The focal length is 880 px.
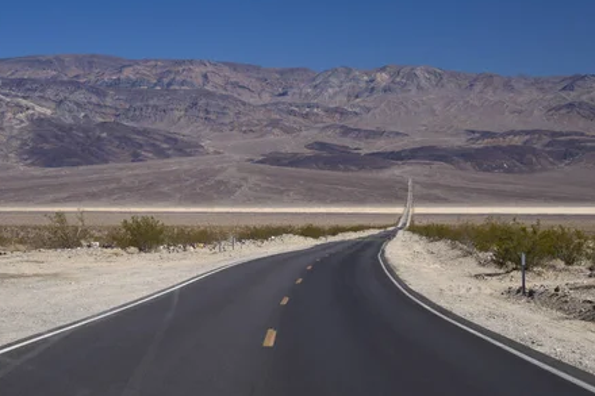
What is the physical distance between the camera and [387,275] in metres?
31.1

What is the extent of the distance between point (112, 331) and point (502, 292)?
12.8 m

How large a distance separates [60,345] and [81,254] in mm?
30105

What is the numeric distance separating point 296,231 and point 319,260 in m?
37.3

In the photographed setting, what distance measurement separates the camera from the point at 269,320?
16.8 m

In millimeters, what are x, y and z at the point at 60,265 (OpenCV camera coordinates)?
(-9487, 2708, 35388)

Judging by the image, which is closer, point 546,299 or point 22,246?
point 546,299

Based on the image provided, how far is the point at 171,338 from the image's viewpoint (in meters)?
14.1

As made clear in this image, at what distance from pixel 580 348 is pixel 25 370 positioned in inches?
323

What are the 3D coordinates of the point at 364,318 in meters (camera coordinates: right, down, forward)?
(1.32, 2.37, 17.23)

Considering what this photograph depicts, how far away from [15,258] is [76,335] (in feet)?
81.6

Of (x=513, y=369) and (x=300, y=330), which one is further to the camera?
(x=300, y=330)

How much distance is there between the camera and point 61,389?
9.74 metres

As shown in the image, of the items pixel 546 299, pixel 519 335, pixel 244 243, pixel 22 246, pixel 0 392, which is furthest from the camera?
pixel 244 243

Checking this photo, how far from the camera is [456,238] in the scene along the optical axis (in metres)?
53.7

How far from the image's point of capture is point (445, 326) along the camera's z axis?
1579cm

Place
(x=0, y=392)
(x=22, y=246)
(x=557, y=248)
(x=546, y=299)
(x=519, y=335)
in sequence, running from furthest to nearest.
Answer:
(x=22, y=246) > (x=557, y=248) > (x=546, y=299) > (x=519, y=335) > (x=0, y=392)

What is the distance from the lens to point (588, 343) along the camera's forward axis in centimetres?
1417

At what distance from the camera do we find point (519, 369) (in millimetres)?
11038

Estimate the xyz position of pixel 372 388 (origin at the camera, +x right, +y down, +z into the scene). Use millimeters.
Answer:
(842, 2139, 9817)

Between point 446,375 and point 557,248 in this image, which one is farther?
point 557,248

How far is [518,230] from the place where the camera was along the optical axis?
105 ft

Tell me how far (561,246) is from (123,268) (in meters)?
16.9
